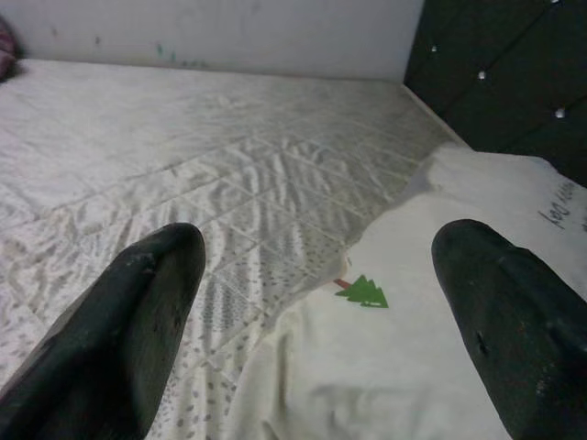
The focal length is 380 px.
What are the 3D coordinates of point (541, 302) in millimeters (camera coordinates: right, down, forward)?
(41, 14, 63)

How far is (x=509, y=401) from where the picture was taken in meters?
0.072

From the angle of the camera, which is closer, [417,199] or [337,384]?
[337,384]

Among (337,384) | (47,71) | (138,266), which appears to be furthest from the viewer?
(47,71)

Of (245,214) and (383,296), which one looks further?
(245,214)

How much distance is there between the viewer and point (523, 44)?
2.580 ft

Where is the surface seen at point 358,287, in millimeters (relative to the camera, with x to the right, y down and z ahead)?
(59, 65, 364)

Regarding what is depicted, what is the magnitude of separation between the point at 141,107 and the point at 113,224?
46.5 cm

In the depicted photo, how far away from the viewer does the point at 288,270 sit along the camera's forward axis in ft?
1.834

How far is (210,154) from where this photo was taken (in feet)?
2.635

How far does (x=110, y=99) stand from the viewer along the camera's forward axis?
96.3cm

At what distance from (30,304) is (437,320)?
47.8 cm

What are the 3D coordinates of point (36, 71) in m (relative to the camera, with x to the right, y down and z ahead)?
(-0.736, -0.420, 1.048)

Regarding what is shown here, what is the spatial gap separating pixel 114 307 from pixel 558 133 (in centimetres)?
85.2

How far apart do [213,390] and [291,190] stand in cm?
41.3

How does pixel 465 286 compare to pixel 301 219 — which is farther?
pixel 301 219

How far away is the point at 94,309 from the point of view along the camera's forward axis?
6.1 cm

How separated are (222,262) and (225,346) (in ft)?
0.466

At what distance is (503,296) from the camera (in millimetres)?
72

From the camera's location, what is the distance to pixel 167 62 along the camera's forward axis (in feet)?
3.958

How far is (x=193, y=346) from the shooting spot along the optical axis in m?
0.444

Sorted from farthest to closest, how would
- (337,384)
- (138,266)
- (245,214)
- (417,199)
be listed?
(245,214)
(417,199)
(337,384)
(138,266)

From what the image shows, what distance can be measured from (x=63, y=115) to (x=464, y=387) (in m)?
0.967
